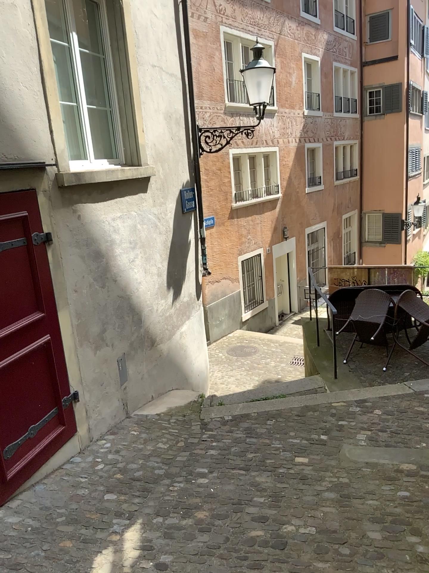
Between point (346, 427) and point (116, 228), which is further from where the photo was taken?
point (116, 228)

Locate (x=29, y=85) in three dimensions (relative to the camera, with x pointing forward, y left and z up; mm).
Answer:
(3346, 1309, 1401)

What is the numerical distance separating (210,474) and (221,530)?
75cm

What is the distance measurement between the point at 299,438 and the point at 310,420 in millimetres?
464

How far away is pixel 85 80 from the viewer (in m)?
4.32

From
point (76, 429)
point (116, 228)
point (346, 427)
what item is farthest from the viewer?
point (116, 228)

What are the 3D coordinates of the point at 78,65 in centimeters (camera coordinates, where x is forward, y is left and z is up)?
(423, 122, 195)

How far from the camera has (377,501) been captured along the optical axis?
298 centimetres

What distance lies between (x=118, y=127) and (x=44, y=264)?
1.91 m

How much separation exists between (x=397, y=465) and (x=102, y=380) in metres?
2.57

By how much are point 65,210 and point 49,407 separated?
1513 millimetres

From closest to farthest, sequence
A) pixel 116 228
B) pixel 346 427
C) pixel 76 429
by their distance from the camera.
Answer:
pixel 76 429 → pixel 346 427 → pixel 116 228

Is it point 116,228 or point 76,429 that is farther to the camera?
point 116,228

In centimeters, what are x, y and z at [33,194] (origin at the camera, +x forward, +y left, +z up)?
(335, 128, 63)

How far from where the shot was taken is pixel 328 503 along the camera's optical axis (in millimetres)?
2982

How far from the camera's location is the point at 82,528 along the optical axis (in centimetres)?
283

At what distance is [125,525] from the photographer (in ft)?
9.34

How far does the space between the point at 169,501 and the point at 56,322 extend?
5.02ft

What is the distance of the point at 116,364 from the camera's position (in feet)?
15.3

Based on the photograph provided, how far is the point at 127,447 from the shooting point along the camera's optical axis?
4.00 m

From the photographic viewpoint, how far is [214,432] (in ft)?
14.3

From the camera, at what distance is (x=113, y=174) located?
4.36 m
